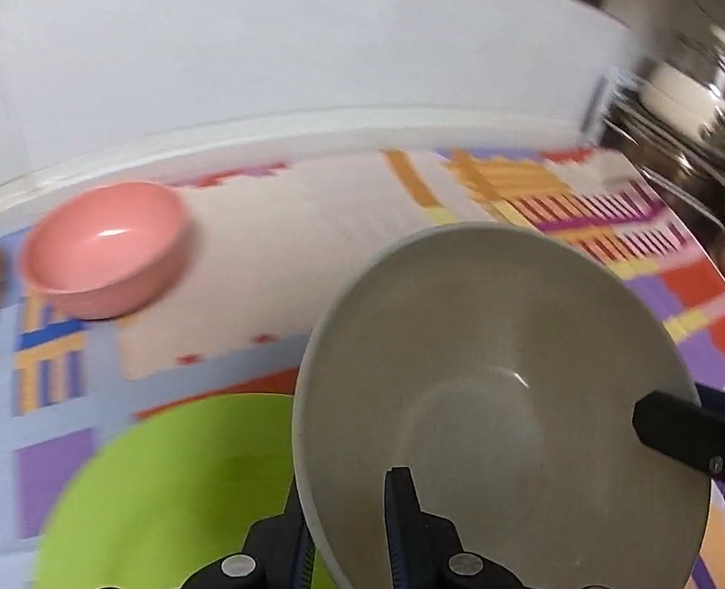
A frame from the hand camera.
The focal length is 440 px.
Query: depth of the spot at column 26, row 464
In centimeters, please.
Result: approximately 18.7 cm
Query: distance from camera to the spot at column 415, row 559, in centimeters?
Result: approximately 7.2 cm
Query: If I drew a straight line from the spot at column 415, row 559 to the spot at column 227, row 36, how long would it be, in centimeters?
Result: approximately 39.4 cm
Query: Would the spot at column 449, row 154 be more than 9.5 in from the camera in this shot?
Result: yes
